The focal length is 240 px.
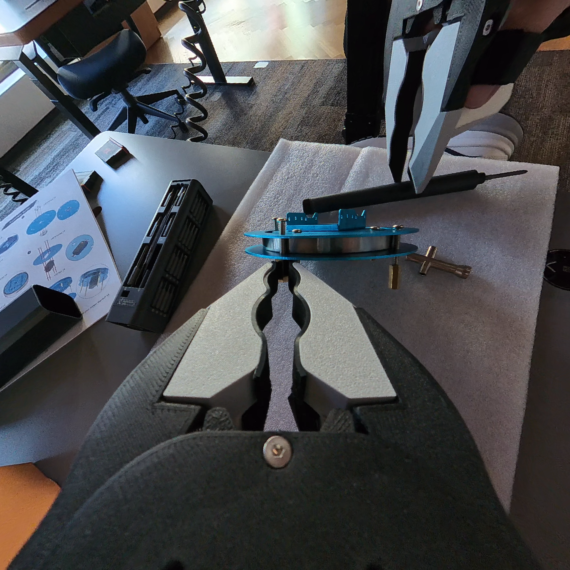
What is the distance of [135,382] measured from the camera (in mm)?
68

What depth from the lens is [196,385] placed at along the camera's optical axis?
0.222 ft

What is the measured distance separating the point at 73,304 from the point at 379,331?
0.342 metres

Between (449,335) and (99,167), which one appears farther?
(99,167)

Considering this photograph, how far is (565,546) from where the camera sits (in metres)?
0.125

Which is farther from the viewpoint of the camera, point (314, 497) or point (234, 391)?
point (234, 391)

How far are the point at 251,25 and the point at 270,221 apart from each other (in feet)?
9.684

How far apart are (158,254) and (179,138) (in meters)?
1.809

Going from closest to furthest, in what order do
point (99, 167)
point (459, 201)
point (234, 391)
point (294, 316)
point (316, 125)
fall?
point (234, 391) < point (294, 316) < point (459, 201) < point (99, 167) < point (316, 125)

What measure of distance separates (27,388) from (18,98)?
3239mm

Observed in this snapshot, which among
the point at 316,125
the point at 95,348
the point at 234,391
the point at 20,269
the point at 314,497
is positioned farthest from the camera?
the point at 316,125

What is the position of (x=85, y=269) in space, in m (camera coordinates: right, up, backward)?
(-0.255, 0.020, -0.304)

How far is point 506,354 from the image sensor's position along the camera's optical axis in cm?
16.3

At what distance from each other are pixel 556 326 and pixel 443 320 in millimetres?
69

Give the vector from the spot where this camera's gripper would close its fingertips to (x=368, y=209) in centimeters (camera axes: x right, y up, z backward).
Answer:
(8.3, 6.1, -8.5)

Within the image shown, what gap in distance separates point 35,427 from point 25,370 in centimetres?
6.8

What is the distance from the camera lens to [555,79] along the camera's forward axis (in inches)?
44.01

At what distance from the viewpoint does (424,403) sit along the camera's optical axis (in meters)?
0.063

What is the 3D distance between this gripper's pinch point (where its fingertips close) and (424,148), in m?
0.138

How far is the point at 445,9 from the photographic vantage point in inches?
5.45

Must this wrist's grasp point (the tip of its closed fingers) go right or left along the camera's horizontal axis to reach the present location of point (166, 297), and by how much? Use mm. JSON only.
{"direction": "left", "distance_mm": 117}

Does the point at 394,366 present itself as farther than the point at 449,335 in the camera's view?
No

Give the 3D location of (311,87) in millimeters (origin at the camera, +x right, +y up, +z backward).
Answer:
(174, 1284, -1552)

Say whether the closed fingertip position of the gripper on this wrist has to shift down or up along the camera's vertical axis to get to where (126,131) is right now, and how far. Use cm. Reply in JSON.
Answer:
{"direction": "up", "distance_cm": 115.8}

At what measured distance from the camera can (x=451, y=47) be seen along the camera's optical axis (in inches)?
5.43

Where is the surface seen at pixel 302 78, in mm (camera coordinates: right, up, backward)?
(117, 1394, -1614)

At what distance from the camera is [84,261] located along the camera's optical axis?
30.9 centimetres
